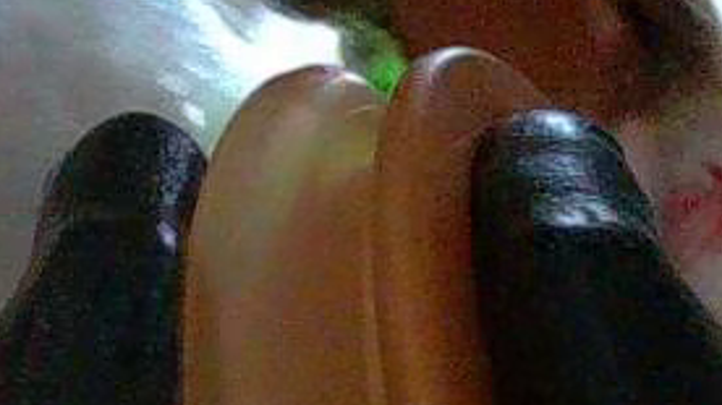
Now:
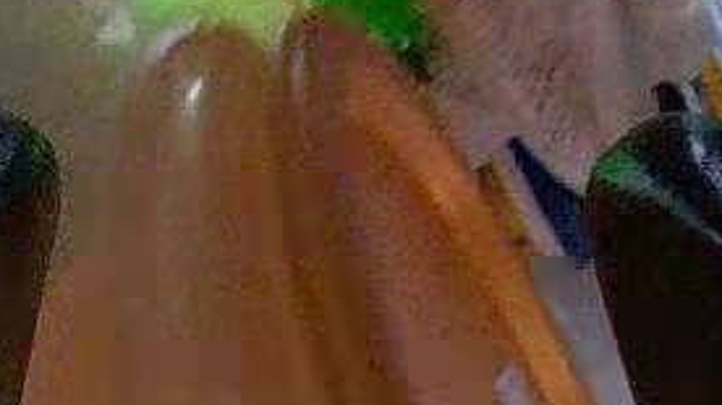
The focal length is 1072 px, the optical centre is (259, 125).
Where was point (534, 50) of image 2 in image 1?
hidden
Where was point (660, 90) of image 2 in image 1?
hidden
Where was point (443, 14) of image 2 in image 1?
hidden
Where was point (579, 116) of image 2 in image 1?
hidden
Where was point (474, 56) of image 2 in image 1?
hidden
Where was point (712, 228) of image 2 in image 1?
on the gripper
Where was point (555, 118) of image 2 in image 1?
hidden
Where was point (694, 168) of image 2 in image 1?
on the gripper
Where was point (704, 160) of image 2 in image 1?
on the gripper
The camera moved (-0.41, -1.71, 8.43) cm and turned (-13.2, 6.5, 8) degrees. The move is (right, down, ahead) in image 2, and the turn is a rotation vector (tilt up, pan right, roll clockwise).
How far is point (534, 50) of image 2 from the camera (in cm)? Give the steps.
Match in image 1: hidden, so can't triangulate
Depth ≈ 29.1 cm
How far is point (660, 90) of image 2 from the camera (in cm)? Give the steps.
Match in image 1: hidden, so can't triangulate
Depth ≈ 40.3 cm
